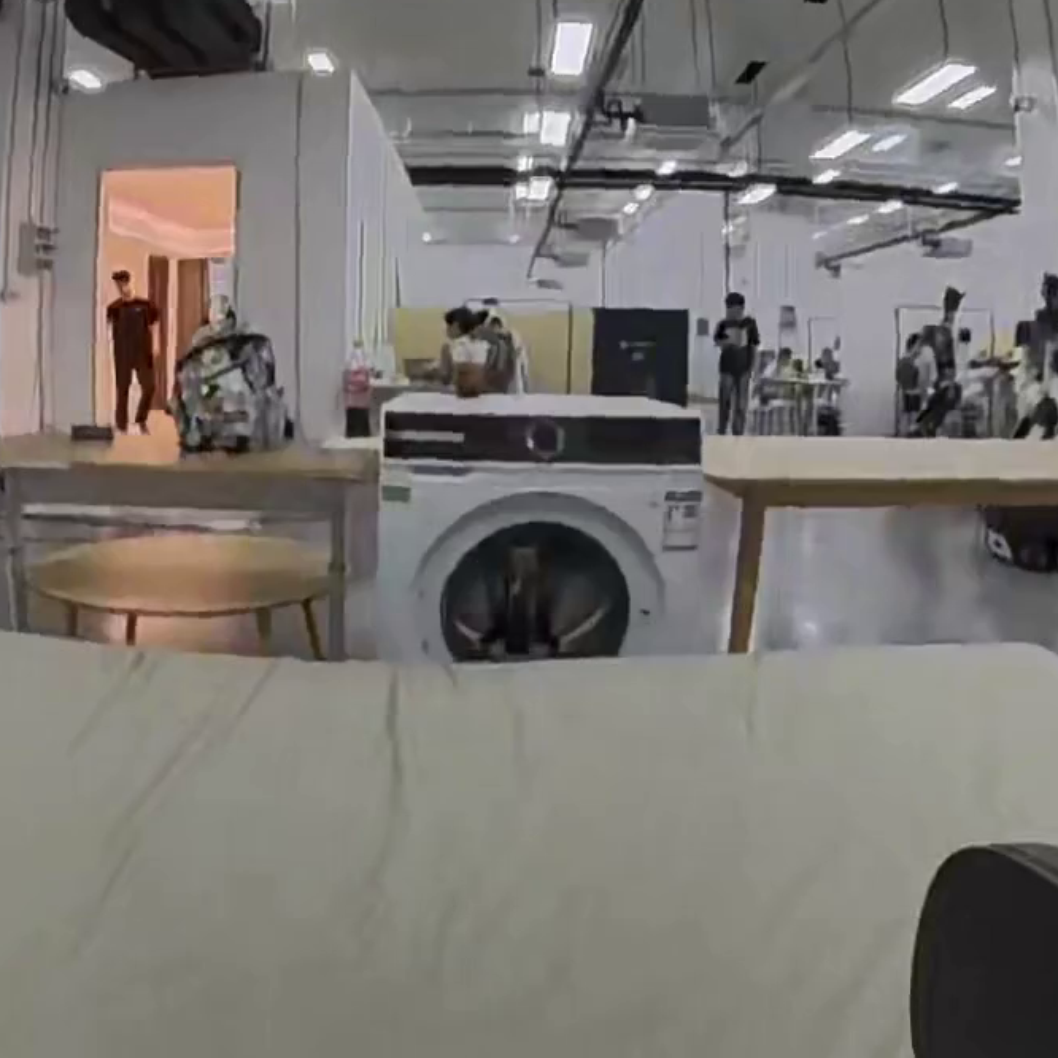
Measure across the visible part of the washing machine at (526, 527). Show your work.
Real size ~ 57.9 cm
Edges: (380, 527), (699, 527)
Size in the image = 699 - 380 = 319 px
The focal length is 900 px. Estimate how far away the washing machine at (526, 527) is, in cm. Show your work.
Distance = focal length * real size / size in the image = 900 * 57.9 / 319 = 163.4 cm
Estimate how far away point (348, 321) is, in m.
6.795
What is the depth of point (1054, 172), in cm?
540.9
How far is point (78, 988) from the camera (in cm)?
44.3
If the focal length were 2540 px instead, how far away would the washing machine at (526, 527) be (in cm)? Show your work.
Distance = focal length * real size / size in the image = 2540 * 57.9 / 319 = 461.0 cm
